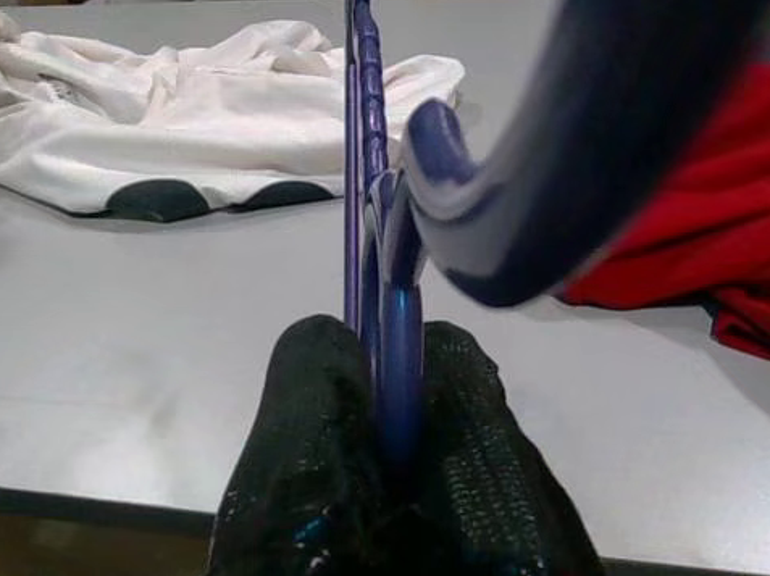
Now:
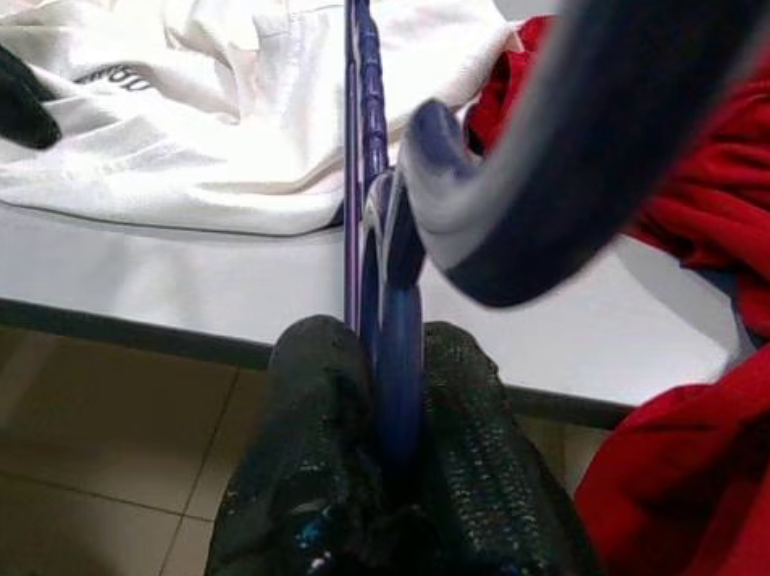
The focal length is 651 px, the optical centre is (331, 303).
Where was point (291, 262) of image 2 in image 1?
hidden
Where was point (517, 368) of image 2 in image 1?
[634, 539]
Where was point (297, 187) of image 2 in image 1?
hidden
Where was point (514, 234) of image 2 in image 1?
on the gripper
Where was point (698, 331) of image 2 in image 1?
out of view
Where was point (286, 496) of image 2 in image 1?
on the gripper
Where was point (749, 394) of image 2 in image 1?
out of view
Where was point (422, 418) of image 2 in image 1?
on the gripper
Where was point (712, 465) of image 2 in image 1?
out of view
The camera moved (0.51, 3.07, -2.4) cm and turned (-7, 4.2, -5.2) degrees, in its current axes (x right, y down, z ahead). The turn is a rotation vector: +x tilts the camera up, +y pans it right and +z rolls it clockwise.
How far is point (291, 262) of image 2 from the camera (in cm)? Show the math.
In image 1: hidden, so can't triangulate
Depth by eye ≈ 27.7 cm
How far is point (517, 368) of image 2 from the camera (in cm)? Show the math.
In image 1: (634, 539)
Lens distortion: small
Corrected for the turn = (634, 539) rotated by (7, -4.2, 5.2) degrees = (550, 469)
Disparity in y = 469 − 368 = 101 px
Pixels from centre = 469 − 303 = 166 px
Depth = (focal length × move down − pixels from centre × move ahead) / disparity = (651 × 3.07 − 166 × (-2.4)) / 101 = (1998.57 − (-398.4)) / 101 = 2396.97 / 101 = 23.7 cm
